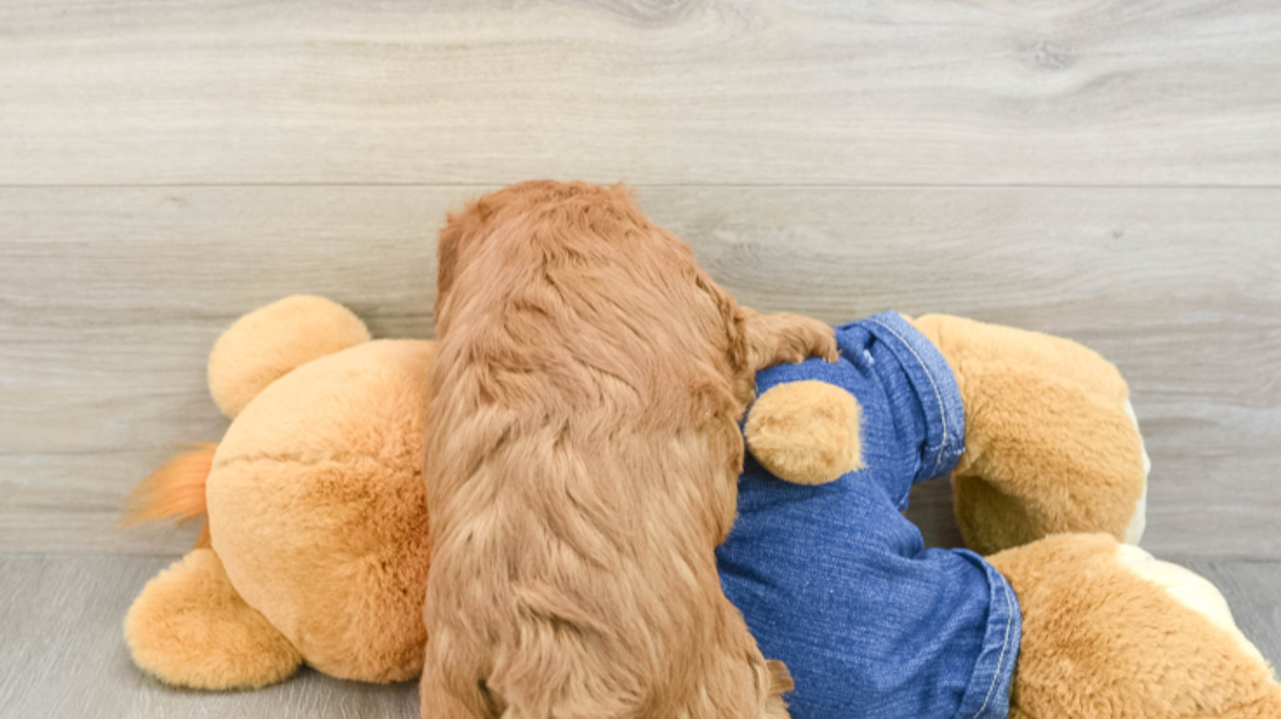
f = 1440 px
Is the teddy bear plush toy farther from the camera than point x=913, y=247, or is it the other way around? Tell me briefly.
Point x=913, y=247, I'd say.
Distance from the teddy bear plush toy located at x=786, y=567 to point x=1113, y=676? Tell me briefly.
Roughly 0.121 m in a straight line.
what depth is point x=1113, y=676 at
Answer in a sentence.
I'd say 0.508 m.
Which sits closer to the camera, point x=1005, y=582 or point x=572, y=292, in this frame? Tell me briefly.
Point x=572, y=292, by the look of it.
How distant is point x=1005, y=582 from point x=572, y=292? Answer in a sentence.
I'd say 0.211 m.
